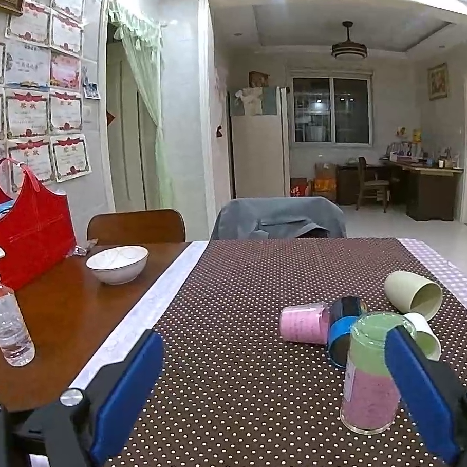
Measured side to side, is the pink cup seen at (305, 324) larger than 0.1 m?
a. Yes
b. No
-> b.
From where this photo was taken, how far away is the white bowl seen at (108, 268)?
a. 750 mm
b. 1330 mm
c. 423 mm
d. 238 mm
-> a.
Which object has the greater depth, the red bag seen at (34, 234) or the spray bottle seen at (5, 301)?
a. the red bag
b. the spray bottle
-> a.
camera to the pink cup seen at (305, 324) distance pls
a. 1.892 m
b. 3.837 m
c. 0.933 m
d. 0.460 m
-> d.
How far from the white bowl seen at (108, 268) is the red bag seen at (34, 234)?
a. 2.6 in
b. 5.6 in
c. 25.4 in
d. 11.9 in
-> d.
